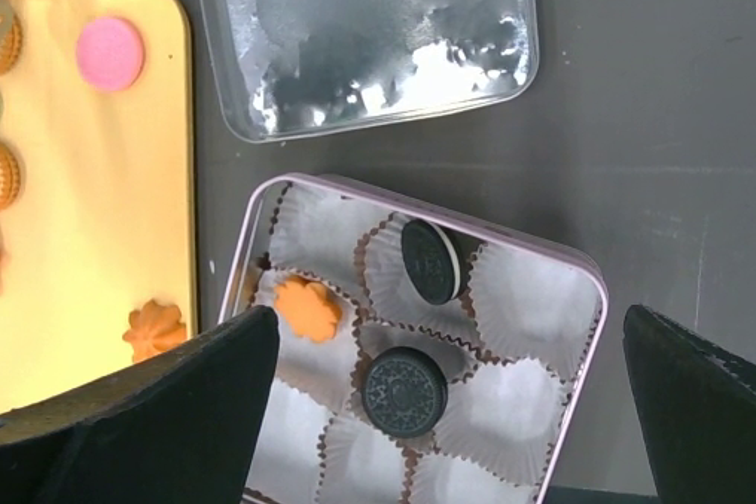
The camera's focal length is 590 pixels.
### Would a sideways shift to the camera's right take the gripper toward or away from the orange flower-shaped cookie seen at [158, 329]?
away from

### Left or right: which direction should I push the orange flower-shaped cookie seen at [158, 329] to widen its gap from the photo's centre line?
left

### If this photo were turned upside down, would the pink round cookie seen at [109, 51] show up to the left or right of the lid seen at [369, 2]?
right

### If a robot correctly reported which side of the lid the pink round cookie seen at [109, 51] is on, what did it report, left or right?
left

### If this photo were turned upside down, which would then appear higher in it: the lid or the orange flower-shaped cookie seen at [158, 329]?
the orange flower-shaped cookie

